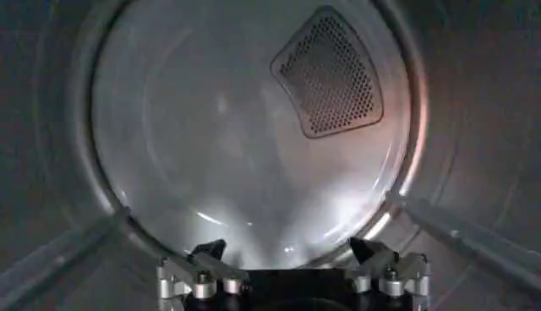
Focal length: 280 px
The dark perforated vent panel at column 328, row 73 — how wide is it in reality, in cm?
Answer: approx. 16 cm
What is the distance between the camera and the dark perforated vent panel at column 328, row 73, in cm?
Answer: approx. 53 cm
